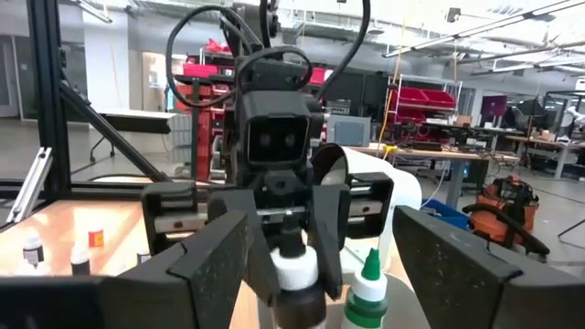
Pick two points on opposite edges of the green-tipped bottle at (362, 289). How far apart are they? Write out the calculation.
Real size: about 2.8 cm
Opposite edges: (350, 287), (385, 293)
Apparent size = sqrt((385 - 350)^2 + (293 - 287)^2) = 36 px
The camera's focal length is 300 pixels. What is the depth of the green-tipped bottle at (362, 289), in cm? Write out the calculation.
Distance = focal length * real size / apparent size = 300 * 2.8 / 36 = 23.3 cm
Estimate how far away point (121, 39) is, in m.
4.389
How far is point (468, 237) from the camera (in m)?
0.078
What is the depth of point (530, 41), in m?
4.719
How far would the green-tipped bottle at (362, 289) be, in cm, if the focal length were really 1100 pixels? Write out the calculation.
Distance = focal length * real size / apparent size = 1100 * 2.8 / 36 = 85.6 cm
